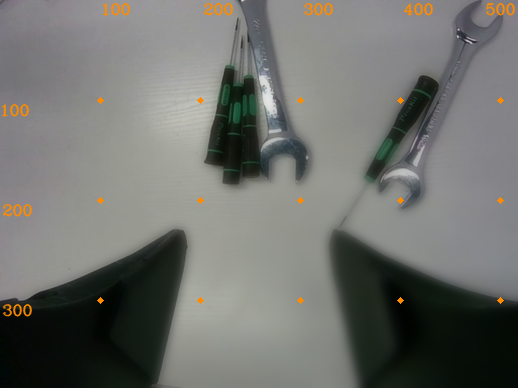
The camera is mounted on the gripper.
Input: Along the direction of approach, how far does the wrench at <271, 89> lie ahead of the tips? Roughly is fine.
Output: Close to 19cm.
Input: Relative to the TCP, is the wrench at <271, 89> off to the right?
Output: Yes.
